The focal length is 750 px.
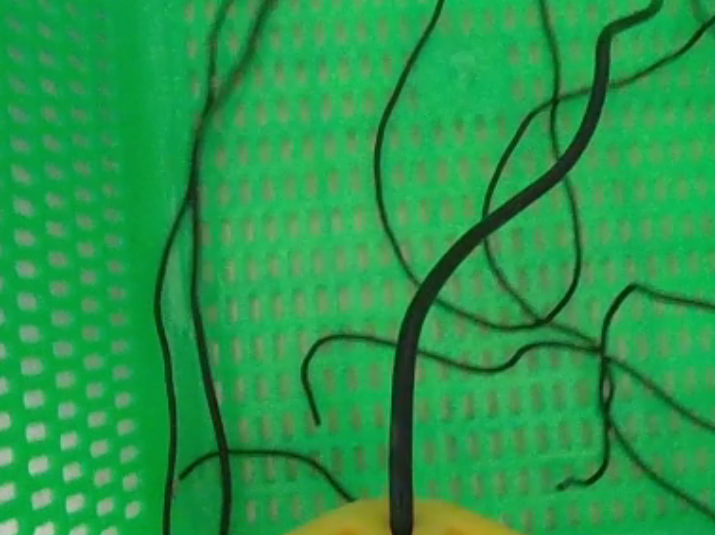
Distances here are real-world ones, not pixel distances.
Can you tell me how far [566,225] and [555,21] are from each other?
65 mm

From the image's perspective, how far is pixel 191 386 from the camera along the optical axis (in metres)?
0.22

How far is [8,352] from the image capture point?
0.16m

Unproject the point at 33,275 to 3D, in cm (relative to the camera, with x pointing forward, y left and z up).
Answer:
(16.8, 7.2, -0.2)

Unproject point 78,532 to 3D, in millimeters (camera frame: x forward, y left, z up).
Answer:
(172, 64, -60)

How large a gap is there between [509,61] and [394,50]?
3.6 cm

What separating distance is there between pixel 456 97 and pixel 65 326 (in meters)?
0.13

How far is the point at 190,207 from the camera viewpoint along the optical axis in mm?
223

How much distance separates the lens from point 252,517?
213mm

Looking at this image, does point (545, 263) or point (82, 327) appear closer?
point (82, 327)

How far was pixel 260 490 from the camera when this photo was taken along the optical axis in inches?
8.43

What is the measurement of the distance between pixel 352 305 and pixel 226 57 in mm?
85

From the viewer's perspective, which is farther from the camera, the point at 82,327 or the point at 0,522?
the point at 82,327

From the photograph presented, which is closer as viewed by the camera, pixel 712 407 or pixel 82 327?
pixel 82 327

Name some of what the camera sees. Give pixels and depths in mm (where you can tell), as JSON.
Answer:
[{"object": "green basket", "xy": [2, 186], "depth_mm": 162}, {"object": "black cable", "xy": [523, 205]}]

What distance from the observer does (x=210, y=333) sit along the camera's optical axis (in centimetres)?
21.9

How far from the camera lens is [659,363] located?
21.7 centimetres

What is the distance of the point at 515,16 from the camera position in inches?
9.04
